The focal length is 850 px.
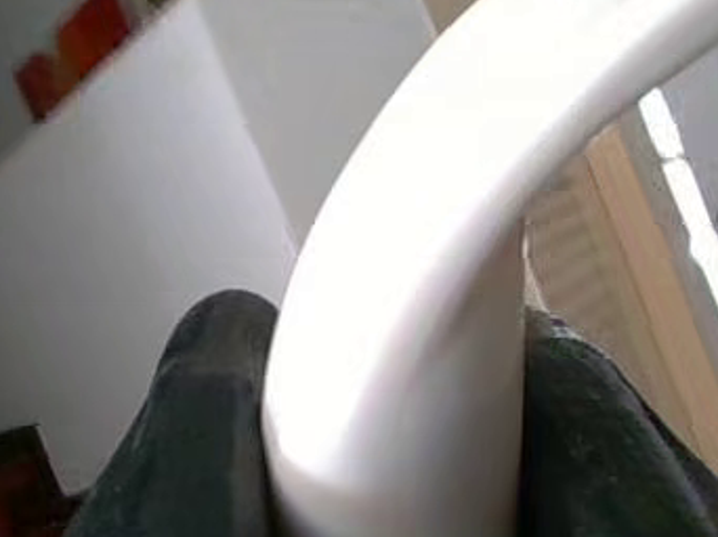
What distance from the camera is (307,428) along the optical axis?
0.199 feet

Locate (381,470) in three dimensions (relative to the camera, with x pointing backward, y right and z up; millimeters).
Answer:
(-59, 2, -14)

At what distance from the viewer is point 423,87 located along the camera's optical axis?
6.3cm

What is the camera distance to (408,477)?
0.06 meters

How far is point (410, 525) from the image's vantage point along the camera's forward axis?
0.197 feet

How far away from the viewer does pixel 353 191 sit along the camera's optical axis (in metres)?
0.06

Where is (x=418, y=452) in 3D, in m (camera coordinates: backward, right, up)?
(-0.059, 0.004, -0.013)

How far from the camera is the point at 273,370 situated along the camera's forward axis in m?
0.06

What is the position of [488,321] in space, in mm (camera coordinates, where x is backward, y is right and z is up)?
(-58, 9, -4)

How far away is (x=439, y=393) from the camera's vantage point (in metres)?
0.06

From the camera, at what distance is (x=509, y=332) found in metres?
0.06

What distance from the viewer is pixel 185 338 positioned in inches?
3.03
